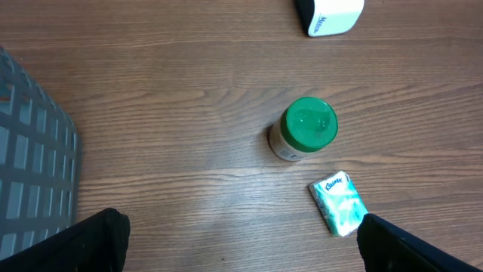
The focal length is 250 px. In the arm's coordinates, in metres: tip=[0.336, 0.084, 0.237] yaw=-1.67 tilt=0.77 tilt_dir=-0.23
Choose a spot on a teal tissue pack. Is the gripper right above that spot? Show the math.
Teal tissue pack: pixel (343, 208)
Going straight down, the gripper lands at: (217, 216)
Error right in the image ≈ 0.164 m
Error up in the image ≈ 0.010 m
Image right, in the arm's axes = (cos(yaw), sin(yaw)) = (cos(-1.67), sin(-1.67)) = (-0.099, -0.995)
Image up, in the arm's axes = (-sin(yaw), cos(yaw)) = (0.995, -0.099)
Move = error right × image right + error up × image up = 0.164 × (-0.099, -0.995) + 0.010 × (0.995, -0.099) = (-0.006, -0.164) m
Target = tip + move = (0.336, 0.084) + (-0.006, -0.164) = (0.330, -0.080) m
Distance to move = √((-0.006)² + (-0.164)²) = 0.164 m
Lined up (within 0.02 m)? 0.164 ≥ 0.02, so no
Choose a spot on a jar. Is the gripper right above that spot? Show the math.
Jar: pixel (306, 127)
Going straight down, the gripper lands at: (217, 216)
Error right in the image ≈ 0.096 m
Error up in the image ≈ 0.100 m
Image right, in the arm's axes = (cos(yaw), sin(yaw)) = (cos(-1.67), sin(-1.67)) = (-0.099, -0.995)
Image up, in the arm's axes = (-sin(yaw), cos(yaw)) = (0.995, -0.099)
Move = error right × image right + error up × image up = 0.096 × (-0.099, -0.995) + 0.100 × (0.995, -0.099) = (0.090, -0.105) m
Target = tip + move = (0.336, 0.084) + (0.090, -0.105) = (0.426, -0.021) m
Distance to move = √(0.090² + (-0.105)²) = 0.138 m
Lined up (within 0.02 m)? 0.138 ≥ 0.02, so no
